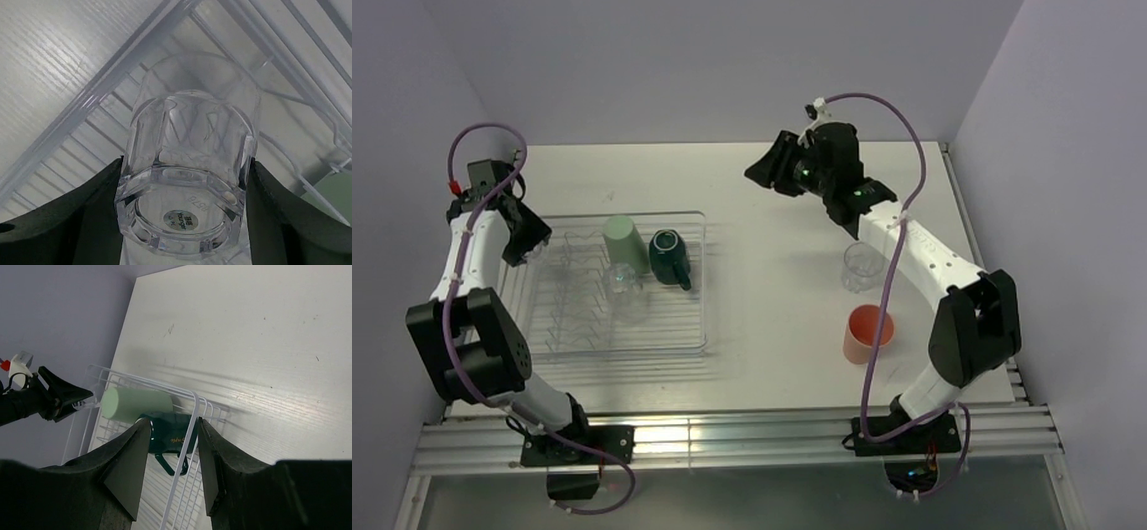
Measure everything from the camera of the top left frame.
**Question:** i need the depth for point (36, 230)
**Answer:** 7.6 centimetres

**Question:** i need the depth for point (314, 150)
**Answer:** 28.4 centimetres

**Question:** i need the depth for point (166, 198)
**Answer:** 12.7 centimetres

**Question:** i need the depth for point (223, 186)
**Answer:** 12.9 centimetres

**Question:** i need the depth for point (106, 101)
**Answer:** 25.7 centimetres

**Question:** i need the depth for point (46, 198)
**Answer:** 28.4 centimetres

